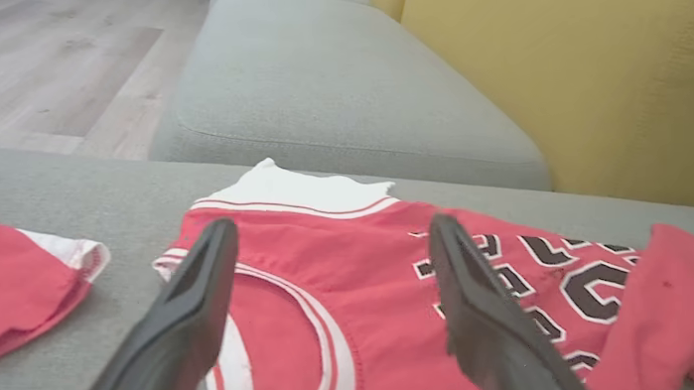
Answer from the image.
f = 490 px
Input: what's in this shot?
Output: Two dark gripper fingers over a red and white jersey with black lettering on a grey sofa, with another bit of red and white cloth at the left, a yellow cushion or backrest behind and wood-look flooring at the top left.
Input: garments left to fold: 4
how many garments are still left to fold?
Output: There are 4 garments left to fold.
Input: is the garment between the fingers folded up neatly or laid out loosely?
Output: It's laid out loosely, with the cloth bunched up on the right side.
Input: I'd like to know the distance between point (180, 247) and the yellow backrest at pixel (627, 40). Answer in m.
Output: roughly 0.634 m
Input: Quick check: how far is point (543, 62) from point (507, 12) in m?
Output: About 0.184 m, straight-line.
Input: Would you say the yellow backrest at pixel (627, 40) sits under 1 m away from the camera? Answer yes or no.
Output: Yes.
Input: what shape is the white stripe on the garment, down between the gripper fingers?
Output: a curved arc
